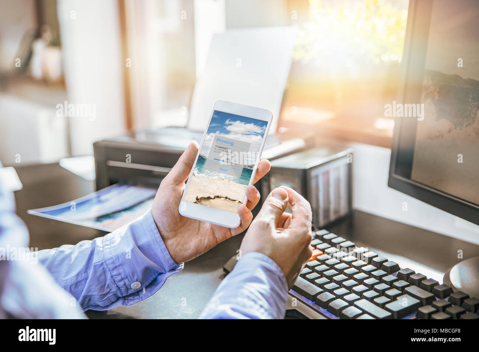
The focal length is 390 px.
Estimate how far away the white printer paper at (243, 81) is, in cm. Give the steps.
Endpoints: (187, 126), (296, 29)
Actual size ≈ 36.3 cm
Size in pixels = sqrt((296 - 187)^2 + (126 - 29)^2) = 146 px
Depth = focal length * actual size / size in pixels = 390 * 36.3 / 146 = 97.0 cm
